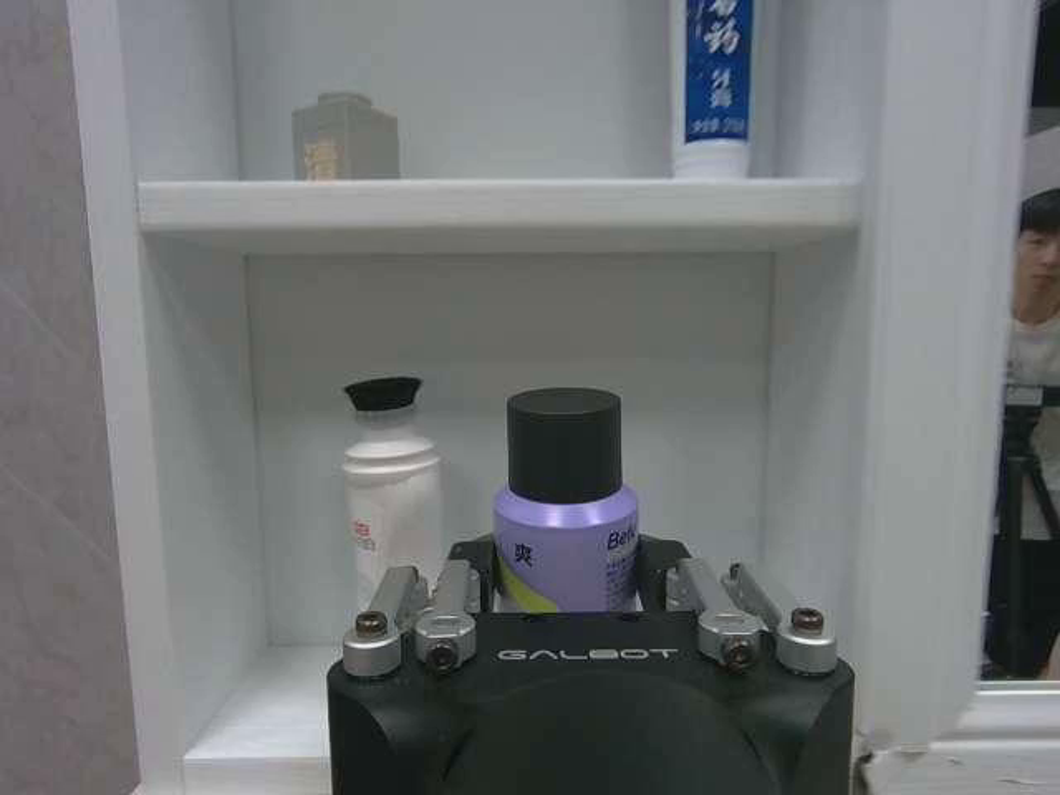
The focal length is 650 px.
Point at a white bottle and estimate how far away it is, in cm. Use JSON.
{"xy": [391, 467], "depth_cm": 26.2}
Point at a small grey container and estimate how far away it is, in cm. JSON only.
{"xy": [343, 139], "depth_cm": 26.8}
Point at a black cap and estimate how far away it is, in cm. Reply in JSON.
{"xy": [381, 393], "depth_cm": 26.3}
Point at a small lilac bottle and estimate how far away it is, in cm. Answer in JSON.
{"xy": [565, 514], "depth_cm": 18.0}
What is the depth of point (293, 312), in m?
0.335
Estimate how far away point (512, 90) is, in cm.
31.9
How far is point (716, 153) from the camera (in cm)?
28.1
